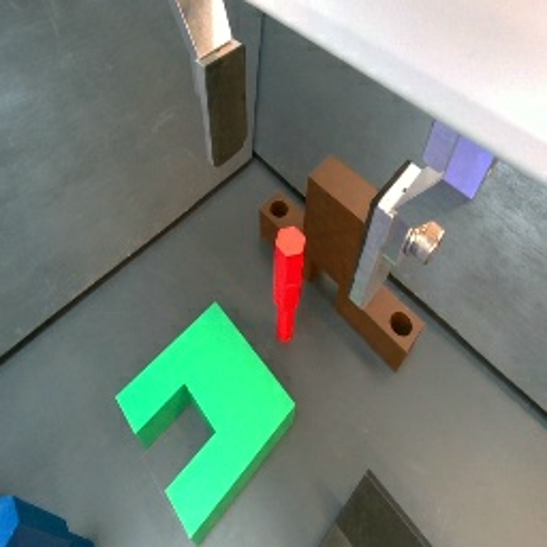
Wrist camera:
(1) The spot at pixel 317,392 and the spot at pixel 449,137: which is further from the camera?
Solution: The spot at pixel 317,392.
(2) The spot at pixel 142,186 closer than 70 cm to the lens?
Solution: Yes.
(3) what depth is the spot at pixel 518,419 at
Solution: Approx. 28.3 cm.
(4) Report the depth value at the spot at pixel 347,69.
Solution: Approx. 37.4 cm.
(5) The spot at pixel 189,304 is how far from the camera?
Solution: Approx. 33.4 cm.
